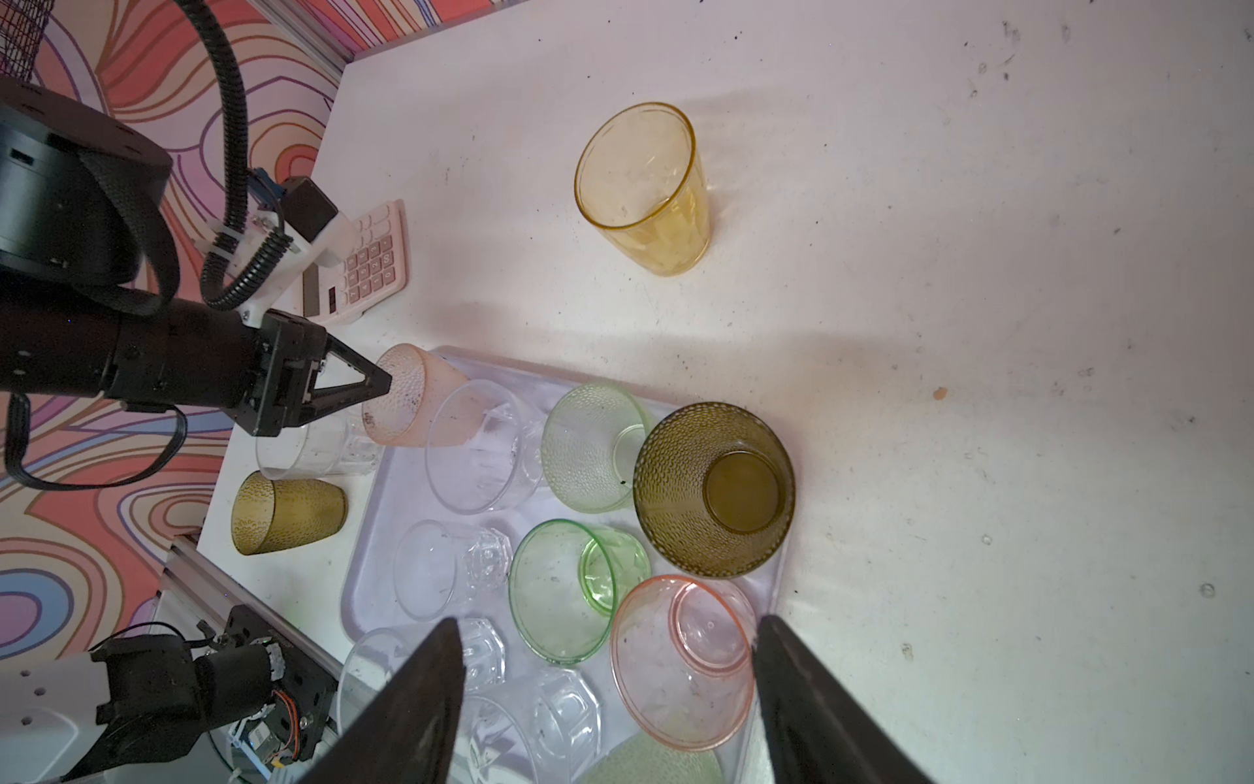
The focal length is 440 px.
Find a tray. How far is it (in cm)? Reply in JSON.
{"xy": [402, 502], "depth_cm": 43.3}
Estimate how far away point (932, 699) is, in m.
0.231
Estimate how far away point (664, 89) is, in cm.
39.4
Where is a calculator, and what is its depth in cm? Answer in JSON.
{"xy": [350, 287], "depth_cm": 51.4}
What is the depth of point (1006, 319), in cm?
24.9
